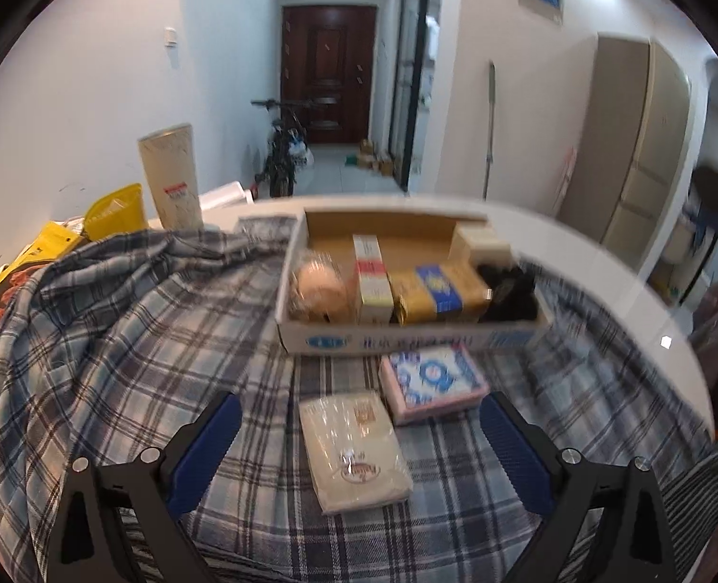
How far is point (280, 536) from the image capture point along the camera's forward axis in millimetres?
125

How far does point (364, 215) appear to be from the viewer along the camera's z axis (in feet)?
1.145

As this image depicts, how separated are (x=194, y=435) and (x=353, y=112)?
13.824ft

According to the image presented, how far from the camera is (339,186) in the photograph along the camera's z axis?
2.566 m

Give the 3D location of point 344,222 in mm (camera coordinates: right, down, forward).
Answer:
(-18, -85, 354)

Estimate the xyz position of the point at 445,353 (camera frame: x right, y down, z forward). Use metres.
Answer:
(0.066, 0.048, 0.215)

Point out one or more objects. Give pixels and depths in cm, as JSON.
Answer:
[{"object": "plaid cloth", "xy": [124, 350], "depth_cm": 20.3}, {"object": "pink-and-blue packet", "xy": [429, 382], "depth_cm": 19.4}, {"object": "cardboard box", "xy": [409, 340], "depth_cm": 22.2}]

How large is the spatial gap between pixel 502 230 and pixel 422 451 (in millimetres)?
412

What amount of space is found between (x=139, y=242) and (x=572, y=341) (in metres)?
0.511

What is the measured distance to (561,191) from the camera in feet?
4.869

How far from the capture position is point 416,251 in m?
0.349

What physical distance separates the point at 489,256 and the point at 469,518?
24.5 cm

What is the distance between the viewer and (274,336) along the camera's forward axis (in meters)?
0.244

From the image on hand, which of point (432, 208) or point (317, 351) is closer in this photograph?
point (317, 351)

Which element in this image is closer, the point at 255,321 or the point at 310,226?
the point at 255,321

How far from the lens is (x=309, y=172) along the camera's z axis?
288.6 cm

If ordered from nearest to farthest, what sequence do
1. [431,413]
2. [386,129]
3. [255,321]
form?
[431,413] → [255,321] → [386,129]

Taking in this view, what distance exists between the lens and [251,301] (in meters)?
0.281
